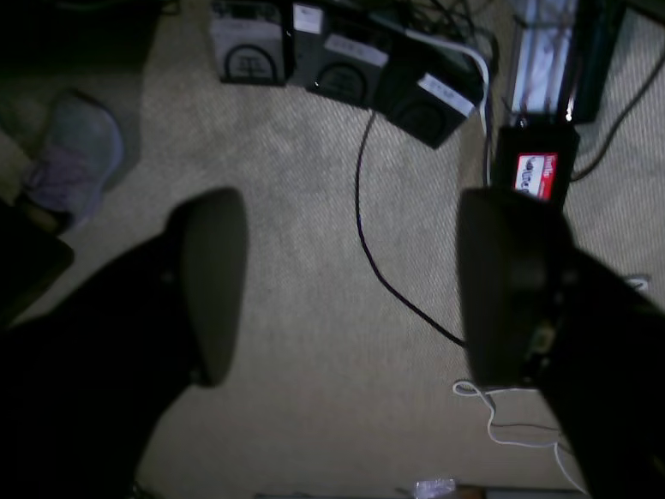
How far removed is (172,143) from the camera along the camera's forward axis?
842 mm

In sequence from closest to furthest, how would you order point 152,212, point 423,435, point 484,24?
point 484,24, point 152,212, point 423,435

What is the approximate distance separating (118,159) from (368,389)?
782mm

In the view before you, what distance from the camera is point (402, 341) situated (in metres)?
1.073

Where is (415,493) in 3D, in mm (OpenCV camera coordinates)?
(270, 792, 1500)

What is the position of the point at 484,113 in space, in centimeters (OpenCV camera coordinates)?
(23.9, -21.3, 71.6)

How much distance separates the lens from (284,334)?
110.2 centimetres

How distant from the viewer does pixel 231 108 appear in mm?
786

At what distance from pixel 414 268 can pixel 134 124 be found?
58.1cm

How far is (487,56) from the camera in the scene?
2.171 ft

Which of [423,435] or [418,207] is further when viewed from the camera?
[423,435]

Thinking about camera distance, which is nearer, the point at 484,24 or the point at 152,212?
the point at 484,24

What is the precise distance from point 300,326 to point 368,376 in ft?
0.768

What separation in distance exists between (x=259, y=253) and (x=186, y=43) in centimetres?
40.8

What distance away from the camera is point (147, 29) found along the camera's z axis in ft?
2.392

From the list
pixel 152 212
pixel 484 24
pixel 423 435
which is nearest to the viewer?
pixel 484 24

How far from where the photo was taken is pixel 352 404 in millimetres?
1239

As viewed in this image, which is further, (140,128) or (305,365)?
(305,365)

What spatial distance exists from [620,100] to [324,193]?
1.652 ft

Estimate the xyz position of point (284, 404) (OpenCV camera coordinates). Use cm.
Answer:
(-12.6, 41.8, 127.3)

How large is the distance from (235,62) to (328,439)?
106.7 centimetres

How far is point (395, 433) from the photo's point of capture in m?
1.303

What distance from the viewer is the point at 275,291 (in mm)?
1025
